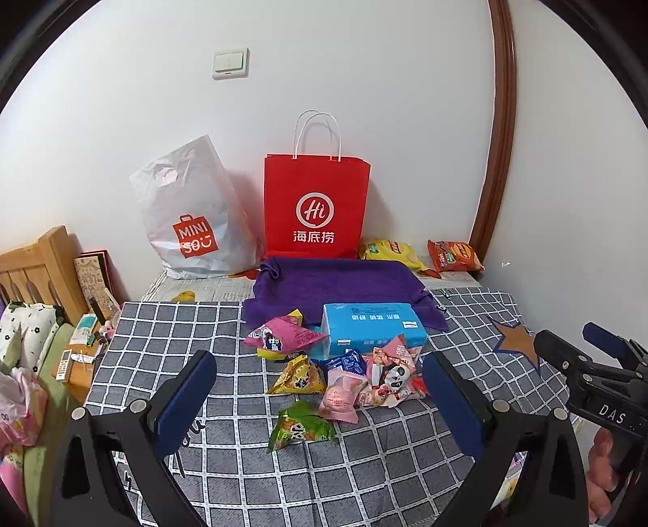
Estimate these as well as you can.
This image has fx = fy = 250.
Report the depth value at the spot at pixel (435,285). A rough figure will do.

597 millimetres

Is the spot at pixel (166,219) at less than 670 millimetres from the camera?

yes

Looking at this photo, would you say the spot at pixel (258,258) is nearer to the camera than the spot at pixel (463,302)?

no

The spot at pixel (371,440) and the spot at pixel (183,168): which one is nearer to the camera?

the spot at pixel (371,440)

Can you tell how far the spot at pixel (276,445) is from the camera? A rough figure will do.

234 millimetres

